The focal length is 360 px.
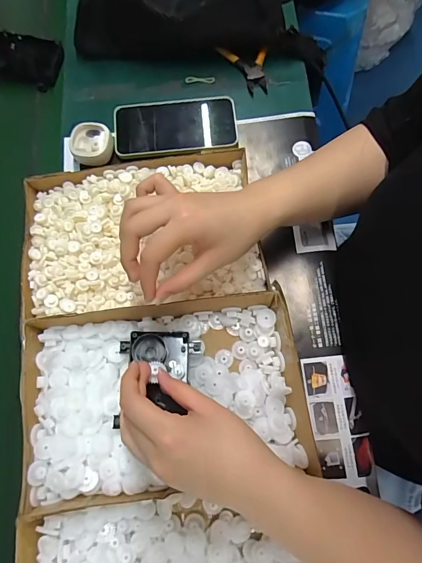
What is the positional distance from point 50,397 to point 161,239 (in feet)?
0.656

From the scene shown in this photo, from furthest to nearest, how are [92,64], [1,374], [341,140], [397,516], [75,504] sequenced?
[1,374], [92,64], [341,140], [75,504], [397,516]

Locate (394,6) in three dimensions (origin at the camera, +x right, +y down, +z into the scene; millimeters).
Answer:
(580, -866, 1137)

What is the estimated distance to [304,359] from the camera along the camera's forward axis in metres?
0.399

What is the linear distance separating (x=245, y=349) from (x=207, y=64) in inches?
15.12

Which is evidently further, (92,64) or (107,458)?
(92,64)

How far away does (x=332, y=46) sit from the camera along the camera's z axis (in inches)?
34.96

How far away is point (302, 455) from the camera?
343mm

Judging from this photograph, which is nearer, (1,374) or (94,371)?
(94,371)

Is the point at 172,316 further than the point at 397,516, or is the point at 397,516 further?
the point at 172,316

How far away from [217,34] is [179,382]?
43.3 centimetres

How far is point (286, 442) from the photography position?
35.4 centimetres

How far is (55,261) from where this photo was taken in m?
0.392

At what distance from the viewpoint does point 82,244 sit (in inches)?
15.68

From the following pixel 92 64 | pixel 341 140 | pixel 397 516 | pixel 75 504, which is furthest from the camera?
pixel 92 64

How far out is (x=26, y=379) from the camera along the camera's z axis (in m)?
0.357

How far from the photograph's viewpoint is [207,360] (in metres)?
0.393

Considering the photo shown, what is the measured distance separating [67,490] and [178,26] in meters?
0.534

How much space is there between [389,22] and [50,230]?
4.324ft

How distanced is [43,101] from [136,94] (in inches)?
5.47

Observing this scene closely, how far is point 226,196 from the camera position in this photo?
33.1cm

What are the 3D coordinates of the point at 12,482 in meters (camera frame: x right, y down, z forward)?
(-0.366, 0.371, 0.669)

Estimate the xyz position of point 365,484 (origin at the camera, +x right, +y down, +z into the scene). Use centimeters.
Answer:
(15.4, 20.2, 36.1)
